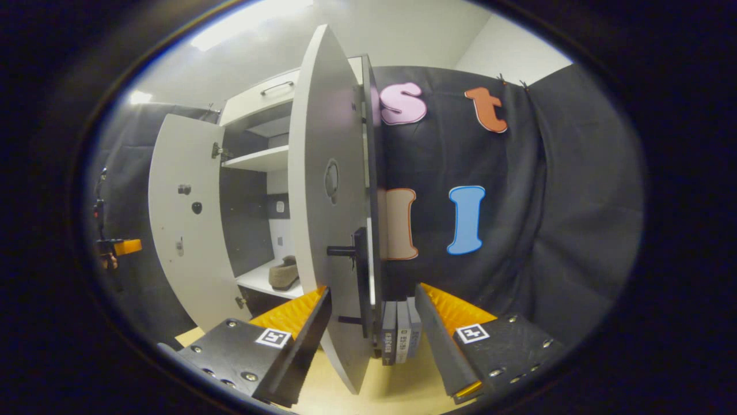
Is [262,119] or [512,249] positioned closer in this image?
[262,119]

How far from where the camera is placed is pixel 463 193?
59.8cm

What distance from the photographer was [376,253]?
1.172 ft

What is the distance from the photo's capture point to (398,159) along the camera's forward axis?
0.625 m

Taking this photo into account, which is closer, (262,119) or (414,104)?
(262,119)

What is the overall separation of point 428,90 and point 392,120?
0.238 metres

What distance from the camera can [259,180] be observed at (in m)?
0.668

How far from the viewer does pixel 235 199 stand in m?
0.526

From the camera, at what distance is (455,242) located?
629 millimetres

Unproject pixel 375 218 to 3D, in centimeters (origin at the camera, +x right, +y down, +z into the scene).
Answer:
(1.1, 1.3, 35.2)

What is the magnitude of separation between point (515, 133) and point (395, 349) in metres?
0.966

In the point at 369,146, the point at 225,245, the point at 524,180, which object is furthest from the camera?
the point at 524,180

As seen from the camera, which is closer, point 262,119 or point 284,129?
point 262,119

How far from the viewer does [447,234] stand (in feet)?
2.067

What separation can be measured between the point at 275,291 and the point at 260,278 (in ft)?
0.406

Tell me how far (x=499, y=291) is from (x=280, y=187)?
1103 mm

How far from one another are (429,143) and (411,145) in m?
0.069

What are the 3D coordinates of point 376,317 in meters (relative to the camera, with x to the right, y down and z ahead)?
(0.015, 0.269, 0.358)

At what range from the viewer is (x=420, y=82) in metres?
0.583

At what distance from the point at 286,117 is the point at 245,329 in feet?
2.104

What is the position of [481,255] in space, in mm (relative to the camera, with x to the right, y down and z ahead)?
(433, 192, 615)

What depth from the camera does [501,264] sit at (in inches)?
23.63

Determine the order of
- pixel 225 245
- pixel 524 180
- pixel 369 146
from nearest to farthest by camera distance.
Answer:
pixel 369 146, pixel 225 245, pixel 524 180
